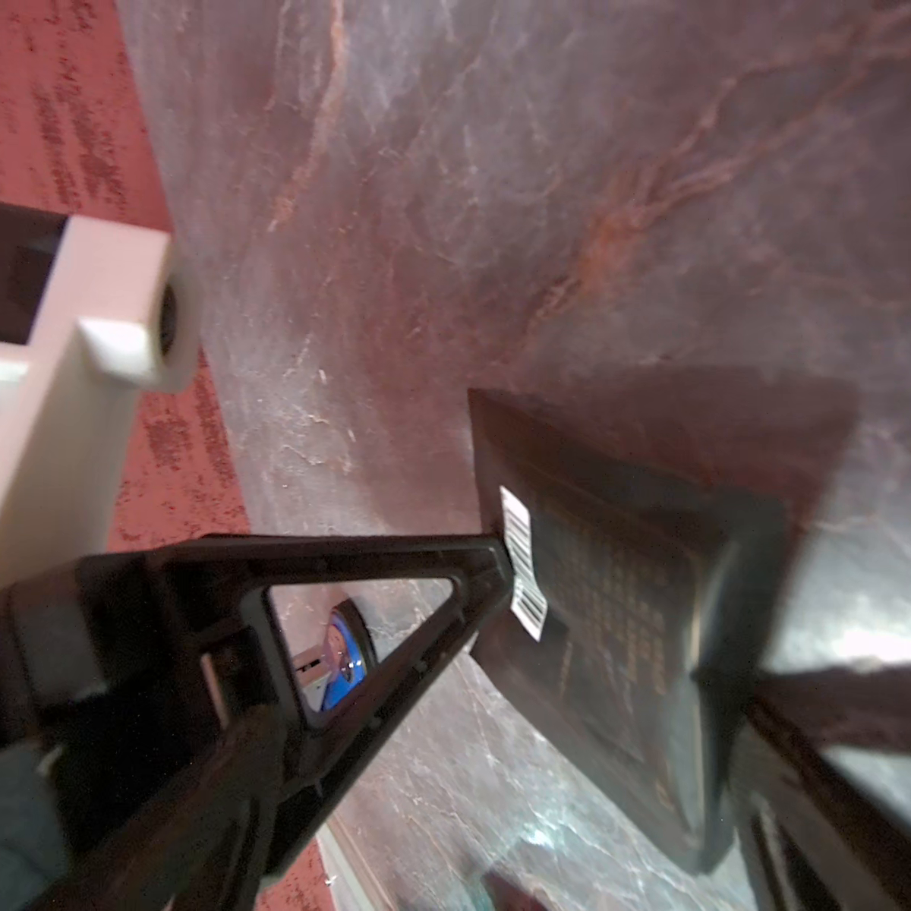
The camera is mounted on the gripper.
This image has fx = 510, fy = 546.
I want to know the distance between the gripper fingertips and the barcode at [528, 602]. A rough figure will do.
4 cm
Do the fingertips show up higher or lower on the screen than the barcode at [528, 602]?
lower
